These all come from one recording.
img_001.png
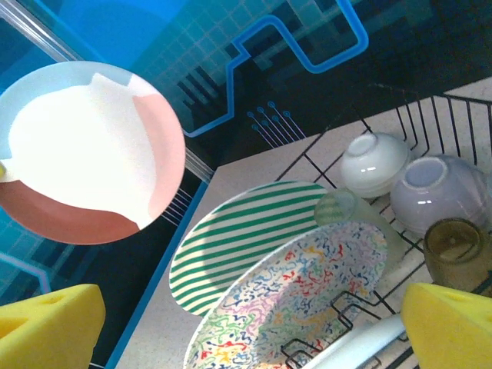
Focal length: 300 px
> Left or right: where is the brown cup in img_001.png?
Right.
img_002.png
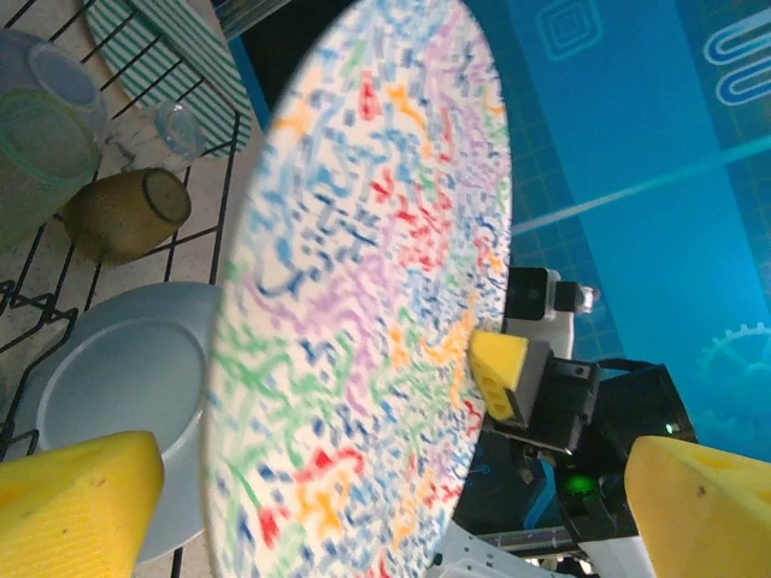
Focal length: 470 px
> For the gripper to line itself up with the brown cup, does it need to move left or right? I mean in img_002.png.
Left.
